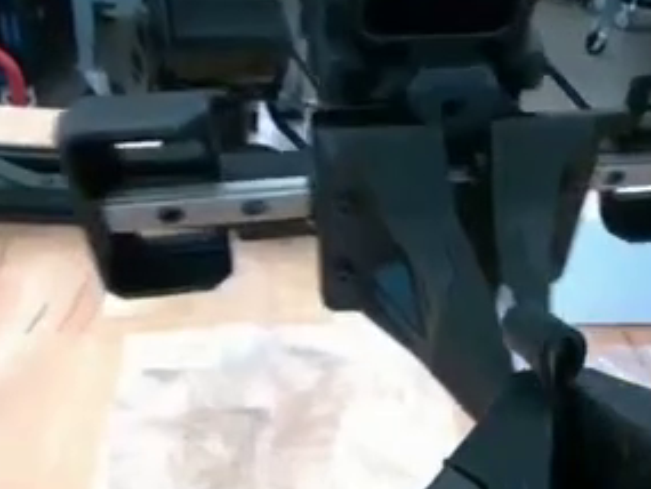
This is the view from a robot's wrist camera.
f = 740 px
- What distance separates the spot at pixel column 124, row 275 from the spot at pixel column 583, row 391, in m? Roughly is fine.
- The distance is about 0.15 m.
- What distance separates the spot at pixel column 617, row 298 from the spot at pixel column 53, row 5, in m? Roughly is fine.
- The distance is about 2.73 m.
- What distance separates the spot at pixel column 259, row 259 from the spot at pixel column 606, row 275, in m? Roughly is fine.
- The distance is about 0.22 m.
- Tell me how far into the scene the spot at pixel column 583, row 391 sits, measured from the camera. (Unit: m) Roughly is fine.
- Estimated at 0.09 m.
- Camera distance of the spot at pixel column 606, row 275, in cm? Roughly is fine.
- It's roughly 43 cm from the lens.
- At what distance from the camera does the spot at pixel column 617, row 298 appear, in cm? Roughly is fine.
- The depth is 44 cm.
